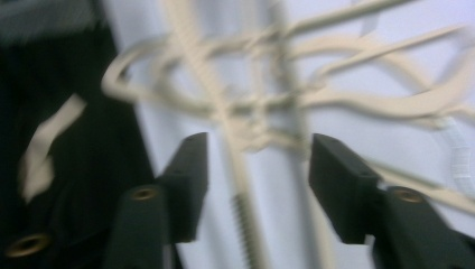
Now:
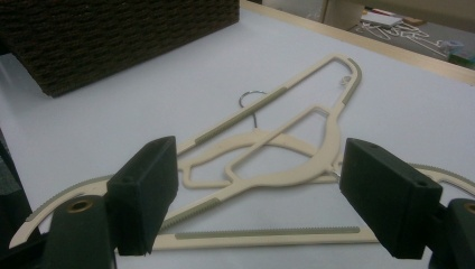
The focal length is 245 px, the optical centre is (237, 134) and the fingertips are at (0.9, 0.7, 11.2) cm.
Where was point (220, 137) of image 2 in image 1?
[323, 30]
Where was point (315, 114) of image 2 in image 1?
[451, 39]
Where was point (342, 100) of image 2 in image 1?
out of view
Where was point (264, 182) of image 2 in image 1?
[355, 101]
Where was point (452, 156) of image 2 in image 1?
out of view
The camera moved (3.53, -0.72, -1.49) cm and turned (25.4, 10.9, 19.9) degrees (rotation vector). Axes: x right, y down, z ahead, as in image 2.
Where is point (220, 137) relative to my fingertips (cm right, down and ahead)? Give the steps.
In image 1: (323, 30)
Lens distortion: small
With the camera's turn undone = (323, 30) rotated by (-25.4, -10.9, -19.9) degrees = (251, 132)
Parallax in x = 251 - 220 = 31 px
Pixels from centre = 251 - 237 = 14 px
Depth = (focal length * move right - pixels from centre * move ahead) / parallax = (245 * 3.53 - 14 * (-1.49)) / 31 = (864.85 - (-20.86)) / 31 = 885.71 / 31 = 28.6 cm
Right of the camera = (x - centre x) * depth / focal length = (220 - 237) * 28.6 / 245 = -2.0 cm
Down from the camera = (y - centre y) * depth / focal length = (137 - 134) * 28.6 / 245 = 0.4 cm
Offset = (right, down, depth) - fingertips = (-2.0, 0.4, 28.6) - (0.9, 0.7, 11.2) = (-2.9, -0.3, 17.4) cm
If I closed now, would that point be between the fingertips? no
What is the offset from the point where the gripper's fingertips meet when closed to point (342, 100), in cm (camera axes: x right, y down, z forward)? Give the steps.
In image 1: out of view, so can't triangulate
Depth by eye ~ 31.8 cm
Right of the camera = (x - centre x) * depth / focal length = (342 - 237) * 31.8 / 245 = 13.6 cm
Down from the camera = (y - centre y) * depth / focal length = (100 - 134) * 31.8 / 245 = -4.4 cm
Offset = (right, down, depth) - fingertips = (13.6, -4.4, 31.8) - (0.9, 0.7, 11.2) = (12.7, -5.1, 20.6) cm
If I closed now, would that point be between the fingertips? no
